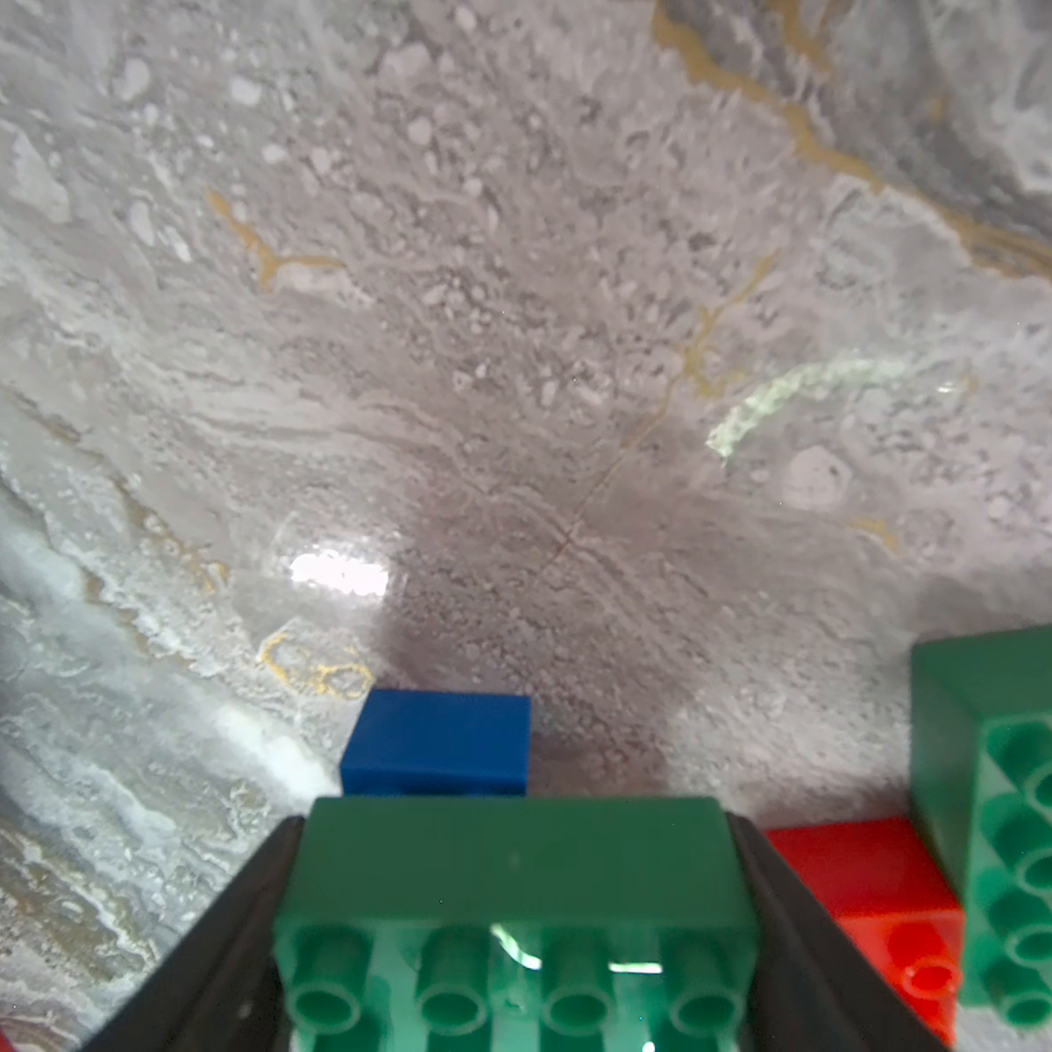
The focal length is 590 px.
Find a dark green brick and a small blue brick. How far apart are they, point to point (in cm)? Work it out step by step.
Dark green brick: at (514, 879), depth ~ 8.0 cm
Small blue brick: at (435, 741), depth ~ 10.4 cm
Gap across the image ~ 1.6 cm
Depth gap = 10.4 - 8.0 = 2.4 cm
Total distance = sqrt(gap across the image**2 + depth gap**2) = sqrt(1.6**2 + 2.4**2) = 2.9 cm
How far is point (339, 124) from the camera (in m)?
0.081
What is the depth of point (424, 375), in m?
0.093
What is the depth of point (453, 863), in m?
0.082
